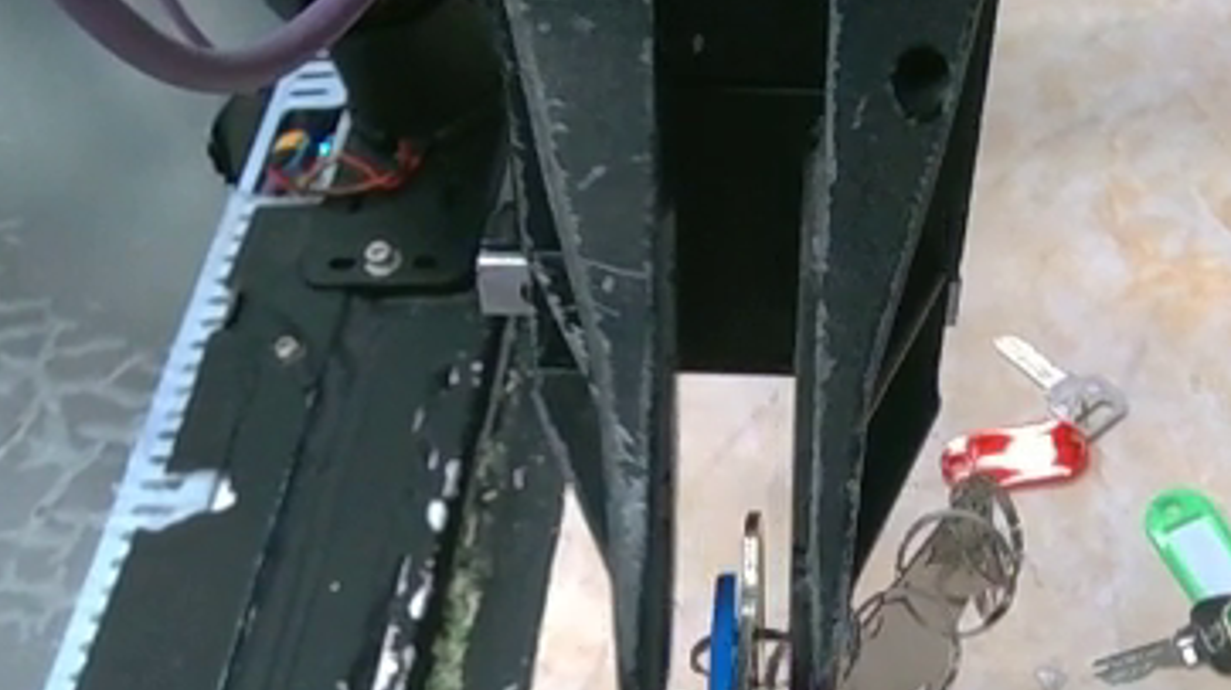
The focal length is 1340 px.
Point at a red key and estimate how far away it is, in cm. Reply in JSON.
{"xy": [1038, 453], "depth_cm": 44.2}
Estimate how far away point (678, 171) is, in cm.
19.6
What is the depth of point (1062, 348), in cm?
46.6
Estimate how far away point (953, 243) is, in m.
0.175
